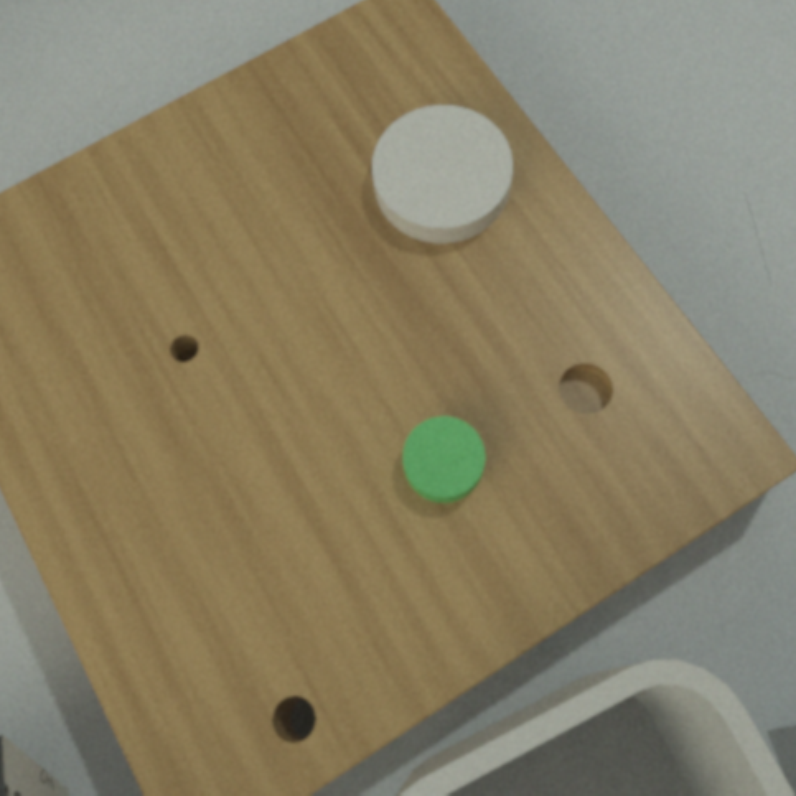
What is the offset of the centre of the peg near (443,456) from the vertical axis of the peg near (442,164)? 79 millimeters
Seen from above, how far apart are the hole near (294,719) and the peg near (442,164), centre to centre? 142 millimeters
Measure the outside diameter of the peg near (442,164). 37 millimeters
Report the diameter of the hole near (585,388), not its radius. 13 millimeters
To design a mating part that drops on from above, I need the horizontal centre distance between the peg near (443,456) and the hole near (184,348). 74 millimeters
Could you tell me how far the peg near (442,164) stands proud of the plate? 9 millimeters
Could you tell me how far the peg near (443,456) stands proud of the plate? 7 millimeters
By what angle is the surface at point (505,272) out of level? 0°
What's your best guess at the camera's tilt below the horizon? 73°
